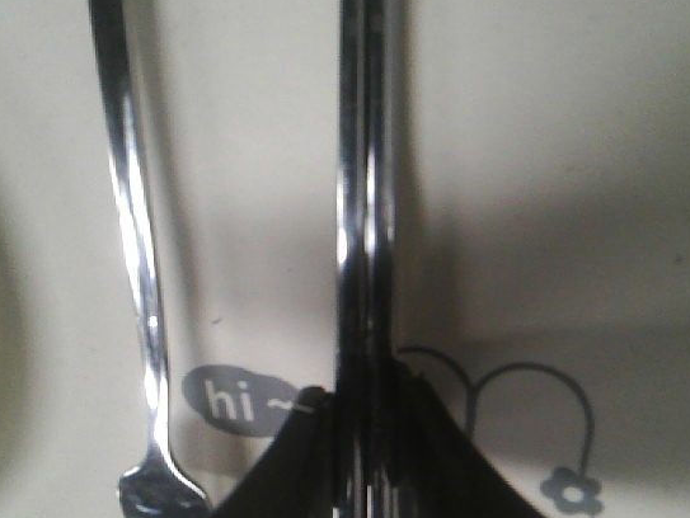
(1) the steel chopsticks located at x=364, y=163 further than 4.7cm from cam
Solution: yep
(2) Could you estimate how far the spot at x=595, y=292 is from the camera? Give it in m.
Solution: 0.111m
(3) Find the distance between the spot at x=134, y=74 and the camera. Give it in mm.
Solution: 124mm
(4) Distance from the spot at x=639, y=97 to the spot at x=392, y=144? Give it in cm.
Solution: 4.1cm
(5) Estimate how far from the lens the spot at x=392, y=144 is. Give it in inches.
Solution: 4.5in
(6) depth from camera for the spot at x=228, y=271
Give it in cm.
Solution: 13.4cm
